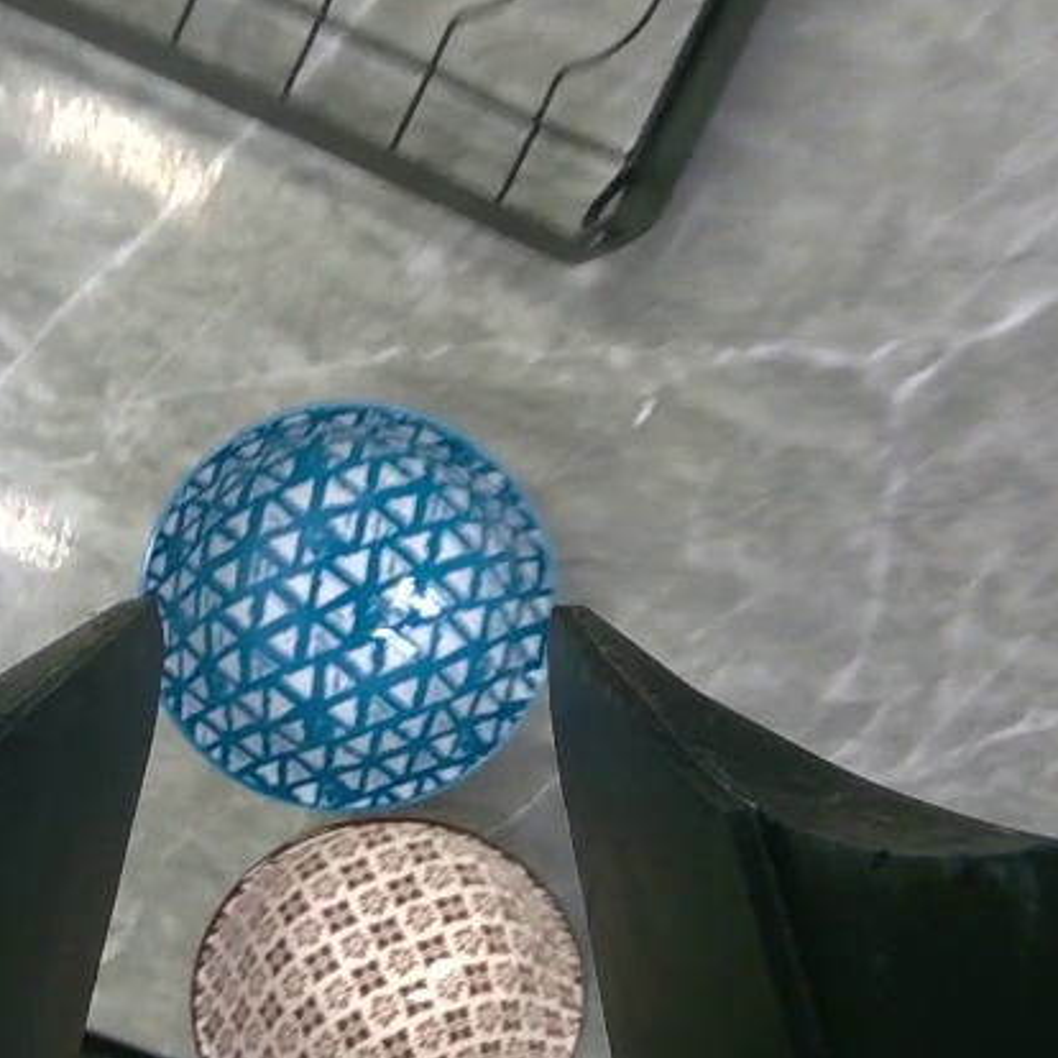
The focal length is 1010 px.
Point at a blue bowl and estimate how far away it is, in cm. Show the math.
Pixel: (351, 568)
Opposite edges: (348, 405), (348, 808)
Size in the image = 808 - 405 = 403 px
Actual size ≈ 11.7 cm
Distance from the camera = focal length * actual size / size in the image = 1010 * 11.7 / 403 = 29.3 cm
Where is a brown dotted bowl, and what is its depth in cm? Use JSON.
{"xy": [384, 972], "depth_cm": 30.3}
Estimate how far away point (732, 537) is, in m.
0.341
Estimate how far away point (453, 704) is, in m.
0.302
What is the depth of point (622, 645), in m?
0.120
